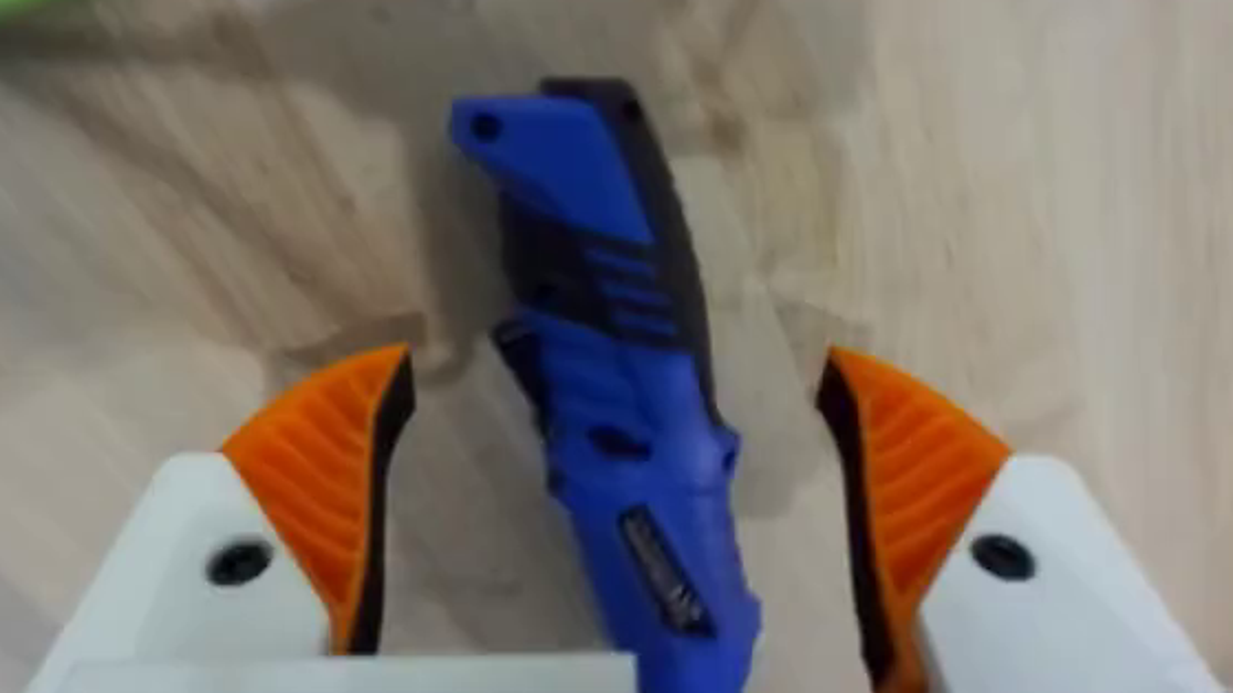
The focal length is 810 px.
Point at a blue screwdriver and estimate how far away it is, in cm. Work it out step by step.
Position in the image: (605, 387)
Edges: (539, 432), (713, 390)
Size in the image = √((713 − 539)² + (432 − 390)²) = 179 px
Real size ≈ 4.7 cm
Distance from the camera = focal length × real size ÷ size in the image = 810 × 4.7 ÷ 179 = 21.3 cm
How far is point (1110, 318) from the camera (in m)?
0.281
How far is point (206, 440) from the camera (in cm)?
22.5
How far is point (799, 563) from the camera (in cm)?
29.2
